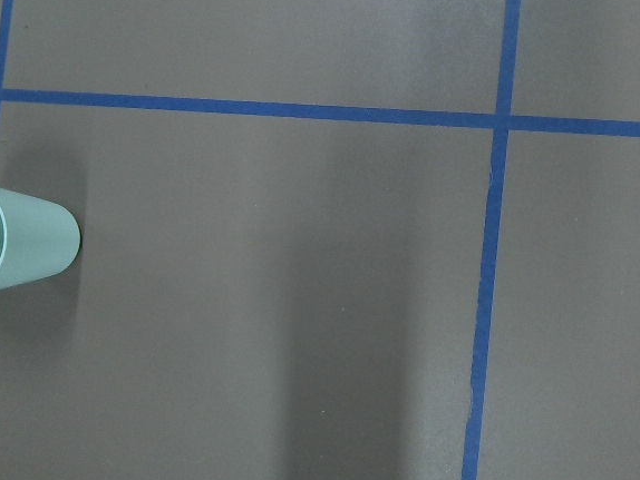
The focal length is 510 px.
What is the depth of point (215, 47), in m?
0.388
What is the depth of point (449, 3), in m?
0.361
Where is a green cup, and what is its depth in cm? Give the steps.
Pixel: (38, 232)
Edge pixels: (39, 198), (39, 278)
Apparent size = 278 − 198 = 80 px
Physical size ≈ 5.7 cm
Depth = focal length × physical size ÷ apparent size = 510 × 5.7 ÷ 80 = 36.3 cm
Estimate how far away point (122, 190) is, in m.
0.397
